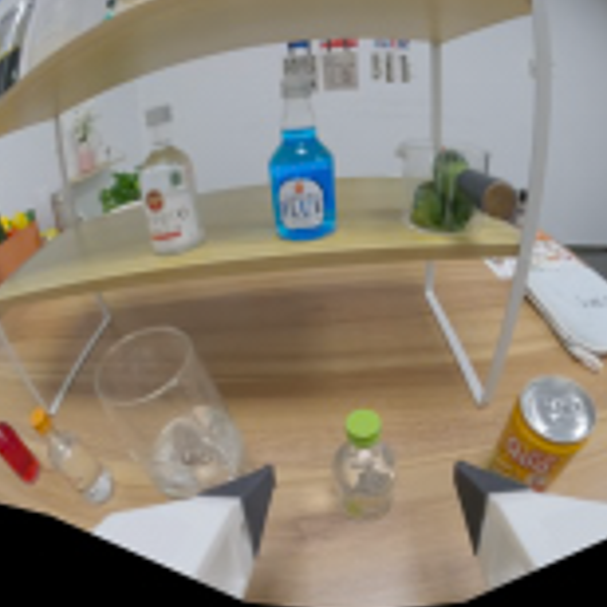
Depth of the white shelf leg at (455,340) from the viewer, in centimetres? Around 34.3 cm
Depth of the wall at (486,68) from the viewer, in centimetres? Around 147.3 cm
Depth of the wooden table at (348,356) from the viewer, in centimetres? Around 35.4 cm
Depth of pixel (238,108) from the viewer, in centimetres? Around 171.2 cm
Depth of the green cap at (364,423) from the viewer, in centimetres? Around 15.7 cm
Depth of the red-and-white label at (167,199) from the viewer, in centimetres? Around 19.7 cm
